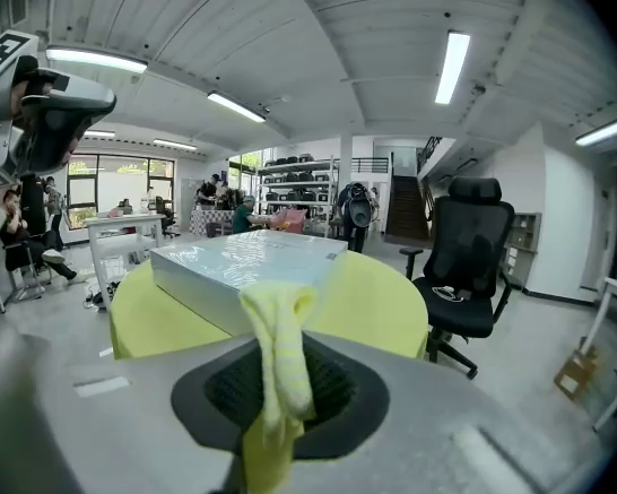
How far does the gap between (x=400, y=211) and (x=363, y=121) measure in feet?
12.343

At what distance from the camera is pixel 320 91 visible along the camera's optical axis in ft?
7.298

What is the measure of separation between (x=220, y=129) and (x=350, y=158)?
3160mm

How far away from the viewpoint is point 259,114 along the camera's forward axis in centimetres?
246.3

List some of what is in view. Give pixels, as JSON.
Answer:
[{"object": "yellow cloth", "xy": [279, 322]}]

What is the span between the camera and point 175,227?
442.4 cm

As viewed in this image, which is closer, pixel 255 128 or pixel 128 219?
pixel 128 219

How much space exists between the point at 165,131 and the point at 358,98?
4182 mm

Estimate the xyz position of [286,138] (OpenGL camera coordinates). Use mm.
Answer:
(-487, 2704, -3810)

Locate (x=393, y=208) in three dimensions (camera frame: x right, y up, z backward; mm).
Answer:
(3058, 1350, -5822)

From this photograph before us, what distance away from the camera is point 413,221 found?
5.508m

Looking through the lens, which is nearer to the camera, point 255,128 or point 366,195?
point 366,195

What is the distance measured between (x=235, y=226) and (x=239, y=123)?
2.538 metres

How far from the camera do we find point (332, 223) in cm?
330.0

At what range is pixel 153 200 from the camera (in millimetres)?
971

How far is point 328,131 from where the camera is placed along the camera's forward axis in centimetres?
349.9

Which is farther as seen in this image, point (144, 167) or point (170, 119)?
point (144, 167)

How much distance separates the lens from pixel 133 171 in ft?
10.805
